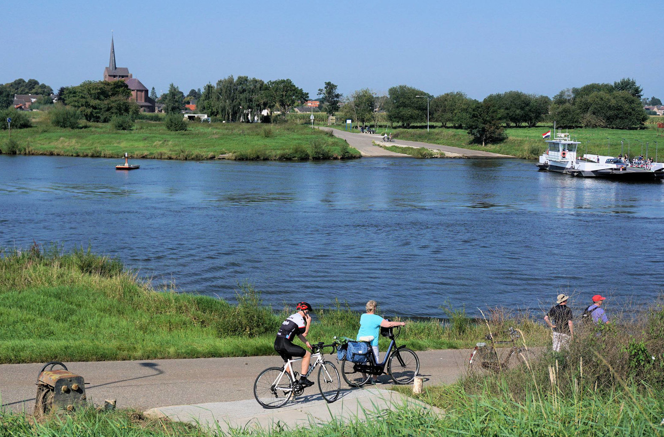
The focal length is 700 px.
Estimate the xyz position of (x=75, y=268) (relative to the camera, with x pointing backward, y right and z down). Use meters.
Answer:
(-19.89, -7.24, 1.40)

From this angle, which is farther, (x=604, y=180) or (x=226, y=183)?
(x=604, y=180)

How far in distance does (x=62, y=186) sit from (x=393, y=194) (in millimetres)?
26409

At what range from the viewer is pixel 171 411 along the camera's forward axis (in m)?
9.46

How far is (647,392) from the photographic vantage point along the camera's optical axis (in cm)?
777

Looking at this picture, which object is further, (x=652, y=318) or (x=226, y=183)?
(x=226, y=183)

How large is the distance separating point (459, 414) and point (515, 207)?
1769 inches

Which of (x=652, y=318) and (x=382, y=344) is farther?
(x=382, y=344)

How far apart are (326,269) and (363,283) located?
277 cm

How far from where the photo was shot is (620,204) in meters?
54.0

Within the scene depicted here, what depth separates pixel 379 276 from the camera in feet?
86.0

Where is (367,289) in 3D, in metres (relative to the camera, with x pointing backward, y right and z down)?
(-23.71, 1.18, 2.40)

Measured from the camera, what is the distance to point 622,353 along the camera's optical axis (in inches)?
357

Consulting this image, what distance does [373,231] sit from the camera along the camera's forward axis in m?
37.9

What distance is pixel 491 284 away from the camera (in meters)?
25.3

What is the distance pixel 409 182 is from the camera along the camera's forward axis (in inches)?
2623

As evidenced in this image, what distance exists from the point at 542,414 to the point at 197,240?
2865 centimetres

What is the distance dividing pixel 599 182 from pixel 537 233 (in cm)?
4007

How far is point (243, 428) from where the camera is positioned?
7.62 meters

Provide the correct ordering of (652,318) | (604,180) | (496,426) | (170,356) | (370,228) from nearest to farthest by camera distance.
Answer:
1. (496,426)
2. (652,318)
3. (170,356)
4. (370,228)
5. (604,180)

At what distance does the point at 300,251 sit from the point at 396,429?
2537 centimetres

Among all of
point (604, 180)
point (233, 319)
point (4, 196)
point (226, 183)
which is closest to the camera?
point (233, 319)

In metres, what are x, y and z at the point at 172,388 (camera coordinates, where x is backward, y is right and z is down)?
(-10.95, -2.48, 2.64)
